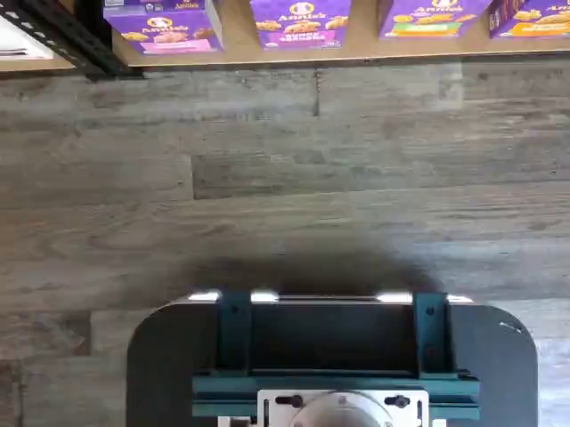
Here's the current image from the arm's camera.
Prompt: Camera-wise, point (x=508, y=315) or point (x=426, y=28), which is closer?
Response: point (x=508, y=315)

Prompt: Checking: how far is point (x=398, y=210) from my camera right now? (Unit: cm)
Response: 98.4 cm

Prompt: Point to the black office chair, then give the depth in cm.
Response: I can't find the black office chair in this picture.

